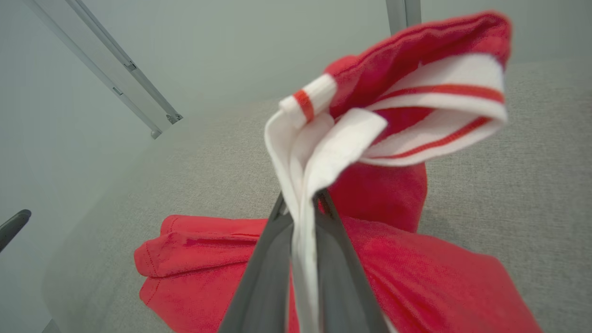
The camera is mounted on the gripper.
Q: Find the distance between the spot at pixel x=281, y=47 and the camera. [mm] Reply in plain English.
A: From the lens, the spot at pixel x=281, y=47 is about 653 millimeters away.
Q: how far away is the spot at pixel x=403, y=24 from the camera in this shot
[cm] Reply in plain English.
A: Looking through the camera, the spot at pixel x=403, y=24 is about 51.3 centimeters away.
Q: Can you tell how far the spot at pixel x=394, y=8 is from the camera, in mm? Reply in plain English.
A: From where the picture was taken, the spot at pixel x=394, y=8 is about 499 millimeters away.
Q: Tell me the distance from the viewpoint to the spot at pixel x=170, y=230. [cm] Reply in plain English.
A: The estimated depth of the spot at pixel x=170, y=230 from the camera is 25.4 centimeters.
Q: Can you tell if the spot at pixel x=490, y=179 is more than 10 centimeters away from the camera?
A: yes
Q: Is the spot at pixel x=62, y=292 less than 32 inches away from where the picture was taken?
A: yes
